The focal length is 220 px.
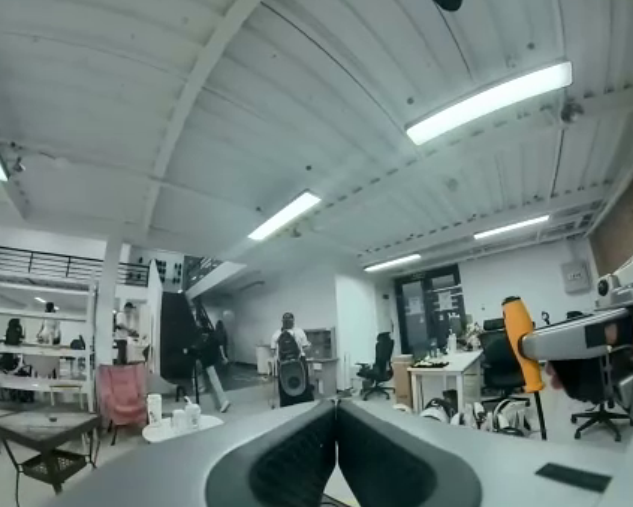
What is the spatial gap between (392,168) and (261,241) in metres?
2.679

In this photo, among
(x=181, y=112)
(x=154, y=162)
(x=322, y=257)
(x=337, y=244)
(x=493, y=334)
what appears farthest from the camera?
(x=322, y=257)

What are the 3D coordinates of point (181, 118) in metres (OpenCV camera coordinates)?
(-0.981, -1.006, 1.471)

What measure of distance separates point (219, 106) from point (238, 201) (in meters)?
1.349

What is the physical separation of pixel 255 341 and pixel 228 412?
2.385 meters

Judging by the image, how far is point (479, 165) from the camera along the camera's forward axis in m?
2.217

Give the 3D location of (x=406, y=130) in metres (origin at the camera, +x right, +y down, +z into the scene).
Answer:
(0.620, -0.897, 1.494)

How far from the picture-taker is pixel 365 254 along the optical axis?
4922mm

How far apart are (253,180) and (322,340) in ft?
10.184

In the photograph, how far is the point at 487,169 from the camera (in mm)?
2260

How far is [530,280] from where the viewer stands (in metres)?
3.865

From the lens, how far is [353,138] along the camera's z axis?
2009 mm

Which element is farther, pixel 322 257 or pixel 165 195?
pixel 322 257

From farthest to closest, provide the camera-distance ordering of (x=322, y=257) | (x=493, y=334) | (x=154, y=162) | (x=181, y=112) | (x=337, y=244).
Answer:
1. (x=322, y=257)
2. (x=337, y=244)
3. (x=493, y=334)
4. (x=154, y=162)
5. (x=181, y=112)

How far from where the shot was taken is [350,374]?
4.005m

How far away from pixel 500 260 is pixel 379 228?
10.845 feet

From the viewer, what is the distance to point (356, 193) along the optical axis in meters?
2.787

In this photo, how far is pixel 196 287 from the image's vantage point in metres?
5.912

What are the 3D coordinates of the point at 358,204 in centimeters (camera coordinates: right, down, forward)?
(50.6, -61.3, 276.4)

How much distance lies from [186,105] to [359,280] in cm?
428.8

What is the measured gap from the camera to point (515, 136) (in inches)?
66.50

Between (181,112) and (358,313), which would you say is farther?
(358,313)

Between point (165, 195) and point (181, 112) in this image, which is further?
point (165, 195)
